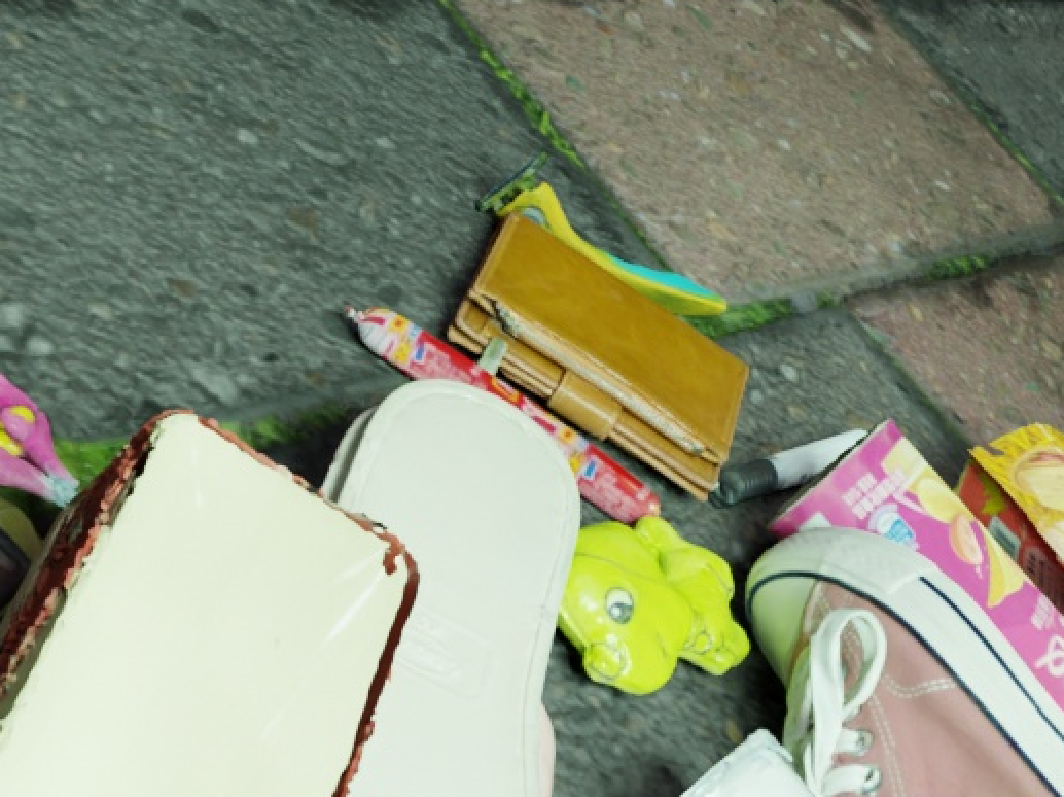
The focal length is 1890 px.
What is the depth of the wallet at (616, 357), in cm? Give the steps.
Endpoints: (474, 273), (731, 442)
Actual size ≈ 13.1 cm
Size in pixels = √((731 - 474)² + (442 - 273)²) = 308 px
Distance = focal length · actual size / size in pixels = 1890 · 13.1 / 308 = 80.4 cm
